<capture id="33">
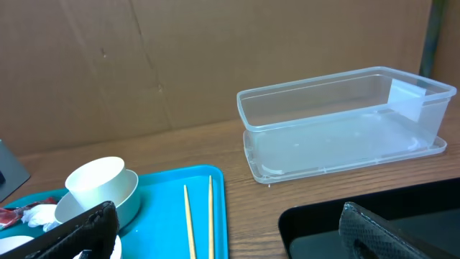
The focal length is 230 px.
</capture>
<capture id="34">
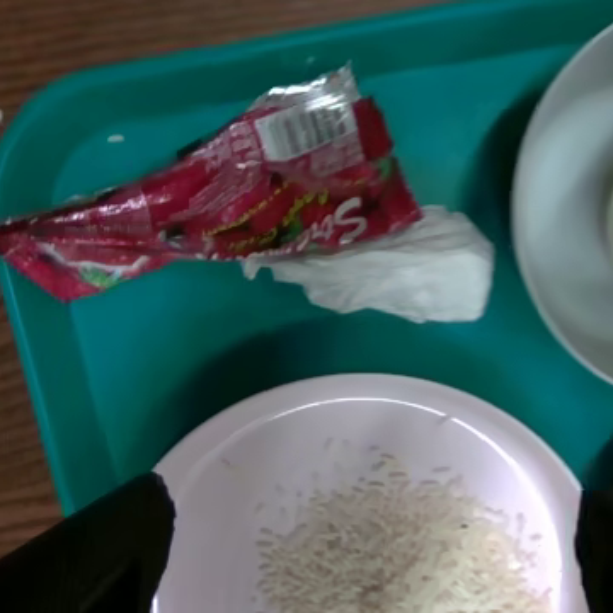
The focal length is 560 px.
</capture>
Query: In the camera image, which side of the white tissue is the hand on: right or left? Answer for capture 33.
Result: right
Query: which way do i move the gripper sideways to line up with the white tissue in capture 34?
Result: right
